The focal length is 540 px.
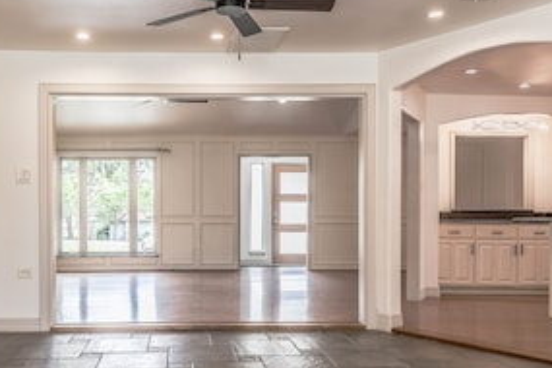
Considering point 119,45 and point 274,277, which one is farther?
point 274,277

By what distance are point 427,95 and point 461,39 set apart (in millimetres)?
2257

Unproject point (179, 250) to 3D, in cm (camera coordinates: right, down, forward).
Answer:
(-183, 125, 975)

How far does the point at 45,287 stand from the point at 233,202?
555 cm

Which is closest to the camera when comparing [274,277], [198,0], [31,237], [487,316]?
[198,0]

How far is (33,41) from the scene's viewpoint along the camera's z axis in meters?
4.37

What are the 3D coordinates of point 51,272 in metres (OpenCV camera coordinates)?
(-2.05, 0.80, 4.59)

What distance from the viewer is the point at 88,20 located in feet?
12.9

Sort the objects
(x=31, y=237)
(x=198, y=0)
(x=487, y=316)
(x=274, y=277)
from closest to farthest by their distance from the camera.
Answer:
(x=198, y=0) < (x=31, y=237) < (x=487, y=316) < (x=274, y=277)

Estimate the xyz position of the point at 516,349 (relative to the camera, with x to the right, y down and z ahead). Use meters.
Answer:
(1.75, 1.25, 4.26)

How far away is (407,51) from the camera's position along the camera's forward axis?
5018 mm

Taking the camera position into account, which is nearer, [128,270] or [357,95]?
[357,95]

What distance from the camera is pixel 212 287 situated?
24.5 feet

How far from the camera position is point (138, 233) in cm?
984

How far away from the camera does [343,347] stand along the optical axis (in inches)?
169

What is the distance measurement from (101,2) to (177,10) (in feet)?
1.73

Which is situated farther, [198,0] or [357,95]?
[357,95]

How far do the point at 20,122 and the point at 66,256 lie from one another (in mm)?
5620

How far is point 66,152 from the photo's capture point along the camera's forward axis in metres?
9.66

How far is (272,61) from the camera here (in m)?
5.04

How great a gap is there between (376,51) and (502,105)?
103 inches

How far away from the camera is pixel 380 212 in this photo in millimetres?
5129

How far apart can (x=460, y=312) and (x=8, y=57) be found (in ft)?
16.7
